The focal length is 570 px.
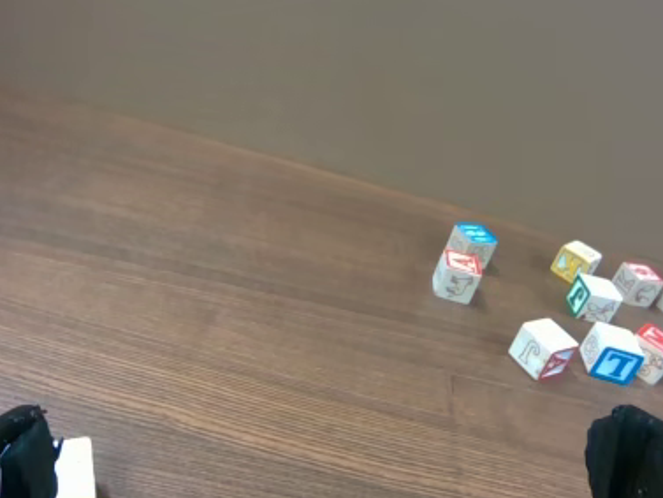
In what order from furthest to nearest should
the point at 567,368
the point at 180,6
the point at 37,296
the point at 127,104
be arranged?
the point at 127,104
the point at 180,6
the point at 567,368
the point at 37,296

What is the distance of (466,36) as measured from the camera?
53.8 centimetres

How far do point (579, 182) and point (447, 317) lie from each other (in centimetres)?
26.6

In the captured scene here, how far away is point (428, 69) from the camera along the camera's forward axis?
1.830 ft

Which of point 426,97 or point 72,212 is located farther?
point 426,97

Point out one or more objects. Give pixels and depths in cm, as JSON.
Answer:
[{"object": "scatter", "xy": [614, 354], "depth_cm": 41.5}]

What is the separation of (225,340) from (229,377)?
3.1 centimetres

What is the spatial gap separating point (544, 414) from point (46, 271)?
1.112 feet

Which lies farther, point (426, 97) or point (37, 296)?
point (426, 97)

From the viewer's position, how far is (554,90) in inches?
21.90

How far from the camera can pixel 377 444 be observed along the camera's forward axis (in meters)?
0.321

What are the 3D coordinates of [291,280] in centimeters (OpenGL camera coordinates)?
(-3.1, -2.4, -43.2)

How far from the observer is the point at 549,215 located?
625mm

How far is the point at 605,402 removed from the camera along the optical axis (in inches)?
15.86

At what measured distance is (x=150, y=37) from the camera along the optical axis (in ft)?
1.866

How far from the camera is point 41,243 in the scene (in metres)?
0.393

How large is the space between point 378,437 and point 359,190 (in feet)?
1.041

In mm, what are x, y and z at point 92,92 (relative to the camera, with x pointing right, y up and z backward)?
(-256, 168, -604)
